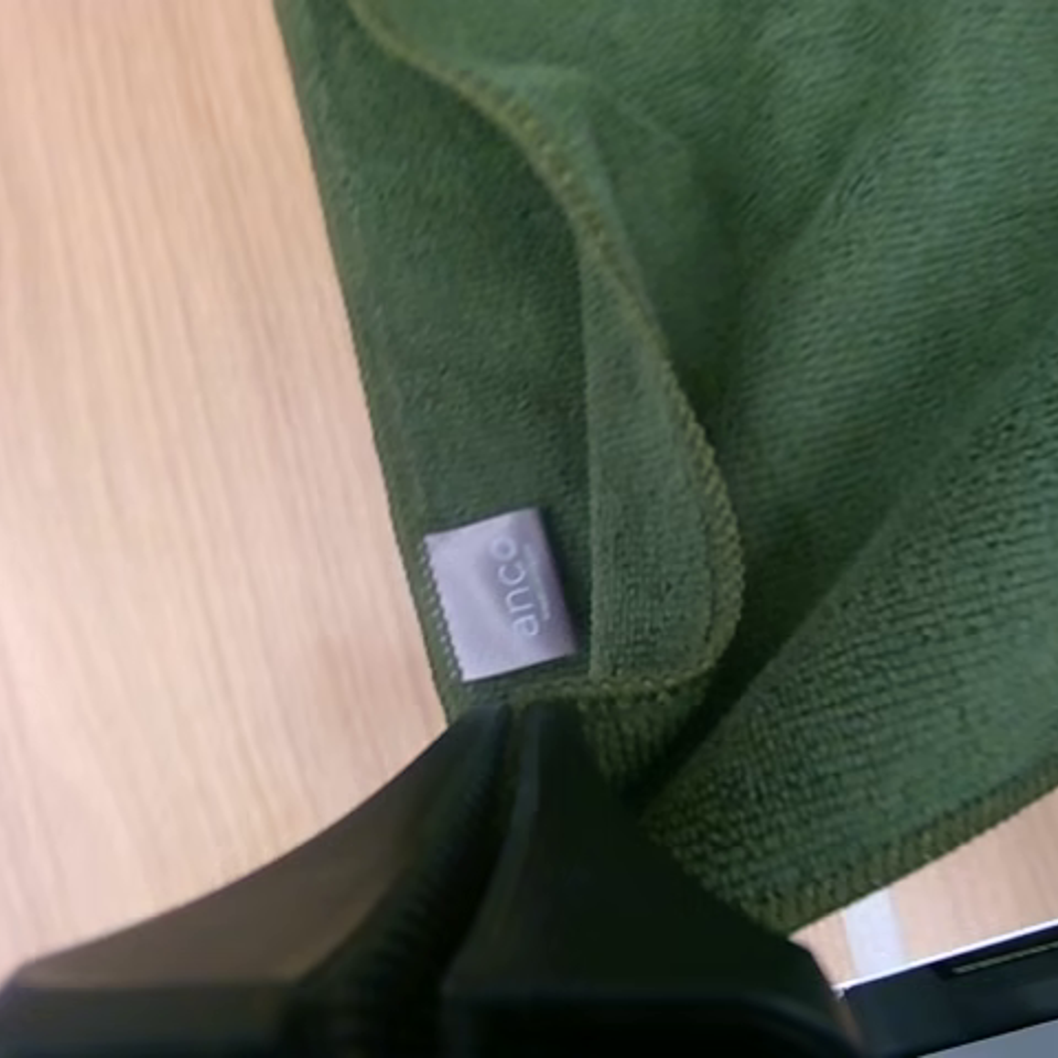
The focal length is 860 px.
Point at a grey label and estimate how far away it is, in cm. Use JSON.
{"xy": [501, 594], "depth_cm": 18.0}
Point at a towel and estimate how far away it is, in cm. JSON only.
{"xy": [887, 333], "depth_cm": 19.1}
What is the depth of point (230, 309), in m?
0.18
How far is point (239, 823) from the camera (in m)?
0.18
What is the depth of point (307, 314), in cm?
18.6
